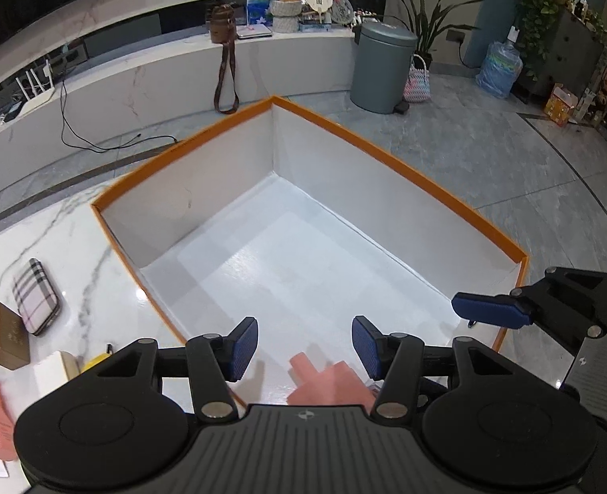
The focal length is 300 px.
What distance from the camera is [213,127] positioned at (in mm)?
253

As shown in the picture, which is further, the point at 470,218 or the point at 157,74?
the point at 157,74

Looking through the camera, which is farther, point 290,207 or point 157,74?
point 157,74

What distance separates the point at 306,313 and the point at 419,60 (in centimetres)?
146.7

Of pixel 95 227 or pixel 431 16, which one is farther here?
pixel 431 16

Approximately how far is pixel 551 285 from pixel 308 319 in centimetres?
21.0

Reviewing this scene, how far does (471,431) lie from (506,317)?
4.95 inches

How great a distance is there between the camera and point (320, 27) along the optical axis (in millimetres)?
1086

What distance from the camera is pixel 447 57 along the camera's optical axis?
1549 mm

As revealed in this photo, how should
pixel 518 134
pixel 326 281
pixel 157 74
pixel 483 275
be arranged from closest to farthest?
pixel 483 275 < pixel 326 281 < pixel 157 74 < pixel 518 134

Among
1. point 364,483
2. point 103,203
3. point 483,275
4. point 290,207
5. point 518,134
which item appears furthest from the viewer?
point 518,134

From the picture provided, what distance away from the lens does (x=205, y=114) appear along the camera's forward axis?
1.169m

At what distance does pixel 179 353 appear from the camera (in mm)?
90

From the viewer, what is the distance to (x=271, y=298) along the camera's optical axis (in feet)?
0.935

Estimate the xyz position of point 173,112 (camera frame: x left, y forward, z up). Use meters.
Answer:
(0.566, 1.117, 0.588)

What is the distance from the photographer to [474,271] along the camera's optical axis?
24.5 centimetres

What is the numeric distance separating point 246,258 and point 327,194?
0.379 ft

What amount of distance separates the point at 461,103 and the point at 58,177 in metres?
2.114

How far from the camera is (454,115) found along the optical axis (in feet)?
4.302

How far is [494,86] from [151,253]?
2277 mm

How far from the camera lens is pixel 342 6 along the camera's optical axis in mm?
1092

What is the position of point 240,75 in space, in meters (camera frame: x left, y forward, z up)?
(0.268, 1.097, 0.731)

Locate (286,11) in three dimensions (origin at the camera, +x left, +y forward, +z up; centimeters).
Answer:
(7.4, 97.8, 100.9)
